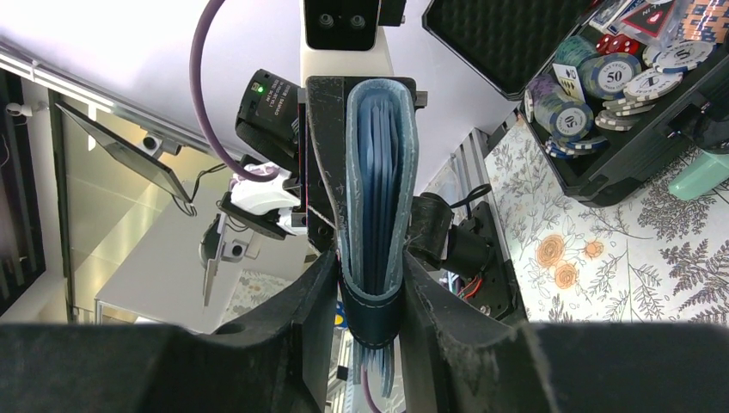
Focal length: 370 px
Prompt: which of pixel (202, 139) and pixel (52, 235) does the camera see from farther away
Reply in plain English.
Response: The farther one is pixel (52, 235).

Prompt: Does pixel (351, 204) lie beyond 200 mm of the camera? Write 1 for yes and 0 for no.
Response: 0

Prompt: What's nearer the camera in this picture, pixel (302, 91) or pixel (20, 247)? Reply in plain English.
Response: Pixel (302, 91), it seems.

Prompt: Which object lies further away from the lens, pixel (687, 75) or pixel (72, 237)? Reply in plain English.
Response: I'd go with pixel (72, 237).

